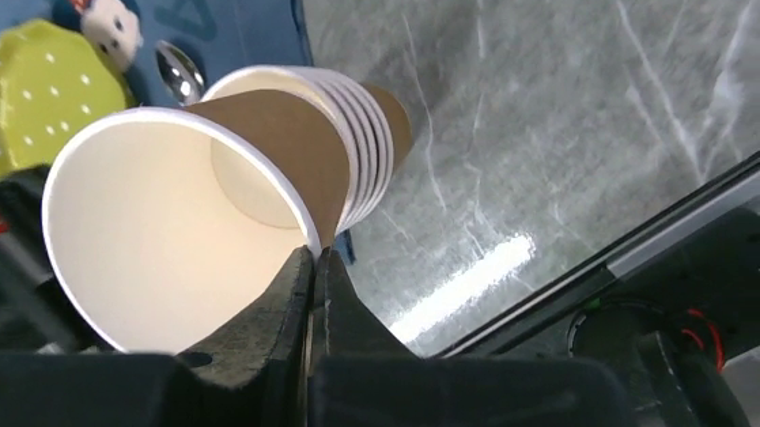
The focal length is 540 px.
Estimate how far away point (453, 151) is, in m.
0.353
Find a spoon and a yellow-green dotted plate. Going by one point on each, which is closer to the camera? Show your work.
Spoon: pixel (181, 76), depth ~ 40.5 cm
Yellow-green dotted plate: pixel (45, 83), depth ~ 47.2 cm
Compare the depths: 40.5 < 47.2
Closer: spoon
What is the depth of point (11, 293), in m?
0.239
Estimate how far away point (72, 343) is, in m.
0.243
